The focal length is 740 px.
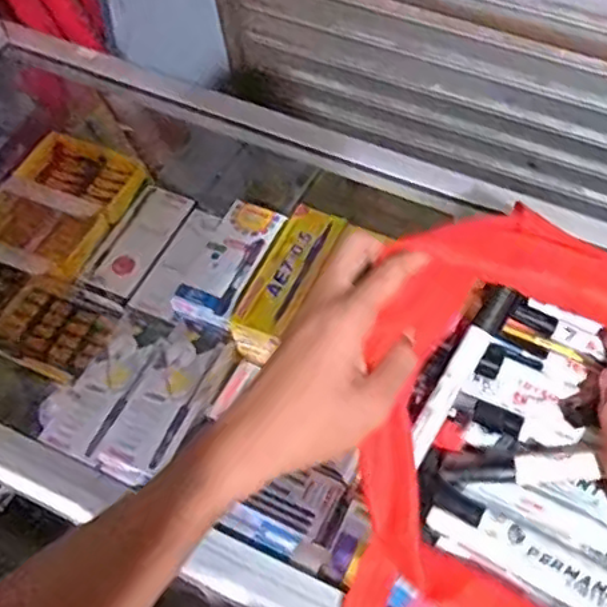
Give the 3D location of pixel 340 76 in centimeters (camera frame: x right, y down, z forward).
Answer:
(5.9, -35.6, 112.9)

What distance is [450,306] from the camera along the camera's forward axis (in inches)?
17.77

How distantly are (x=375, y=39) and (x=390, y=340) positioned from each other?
755 millimetres

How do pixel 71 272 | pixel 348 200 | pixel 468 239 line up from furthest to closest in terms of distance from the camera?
pixel 348 200 → pixel 71 272 → pixel 468 239

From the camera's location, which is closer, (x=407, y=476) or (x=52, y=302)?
(x=407, y=476)

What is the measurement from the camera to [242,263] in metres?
0.794

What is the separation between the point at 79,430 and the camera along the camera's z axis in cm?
76.7

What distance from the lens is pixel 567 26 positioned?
855 millimetres

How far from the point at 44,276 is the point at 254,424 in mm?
510

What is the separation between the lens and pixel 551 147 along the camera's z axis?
1.035 meters

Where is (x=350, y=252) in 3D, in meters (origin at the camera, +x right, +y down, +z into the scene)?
(0.028, -0.030, 0.425)

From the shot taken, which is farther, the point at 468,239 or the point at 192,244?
the point at 192,244

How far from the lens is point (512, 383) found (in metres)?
0.469

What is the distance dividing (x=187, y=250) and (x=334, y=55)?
17.66 inches

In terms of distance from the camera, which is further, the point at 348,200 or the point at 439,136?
the point at 439,136

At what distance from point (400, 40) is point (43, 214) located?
21.27 inches

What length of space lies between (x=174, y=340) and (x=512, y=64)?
58.1 centimetres

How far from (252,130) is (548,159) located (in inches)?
22.53

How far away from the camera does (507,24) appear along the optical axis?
2.975 ft

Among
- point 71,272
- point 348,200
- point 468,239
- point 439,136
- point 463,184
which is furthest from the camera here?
point 439,136

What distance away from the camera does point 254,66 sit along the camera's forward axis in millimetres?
1156

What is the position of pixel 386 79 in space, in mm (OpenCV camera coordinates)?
(127, -344, 1100)

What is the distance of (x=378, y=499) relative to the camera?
435mm
